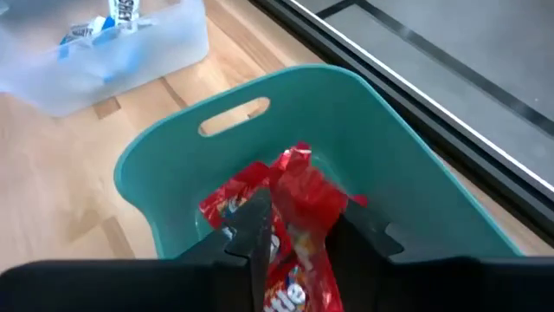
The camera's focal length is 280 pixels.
Operator: Quick check: fingertips to the teal bin at (407, 199), along the approach axis, how far? [meters] Use a full sentence.
Robot: Along where the gripper points, the separation between its tips and the teal bin at (407, 199) is 0.046m.
Operator: Tell me the sideways distance I'd have to cover to line up with the teal bin at (407, 199). [meters] Use a full sentence.
Robot: The lateral shift required before the jaws line up with the teal bin at (407, 199) is 0.064m to the right.
